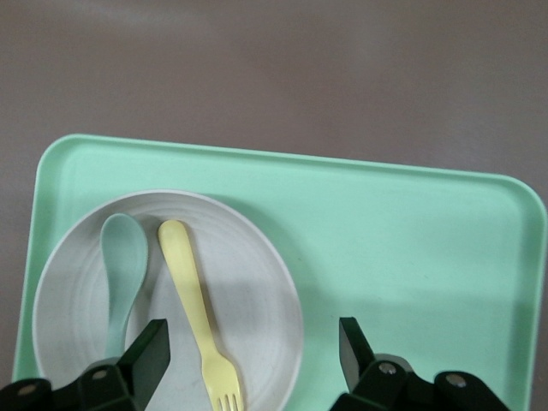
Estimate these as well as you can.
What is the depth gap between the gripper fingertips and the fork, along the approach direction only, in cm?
Approx. 6.9 cm
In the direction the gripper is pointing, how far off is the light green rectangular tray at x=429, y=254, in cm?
Approx. 7.6 cm
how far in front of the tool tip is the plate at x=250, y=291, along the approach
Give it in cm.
Approx. 8.4 cm
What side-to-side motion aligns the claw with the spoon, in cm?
9.7 cm to the left
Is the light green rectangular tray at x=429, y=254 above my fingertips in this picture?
Yes
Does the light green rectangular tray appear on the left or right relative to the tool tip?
Right
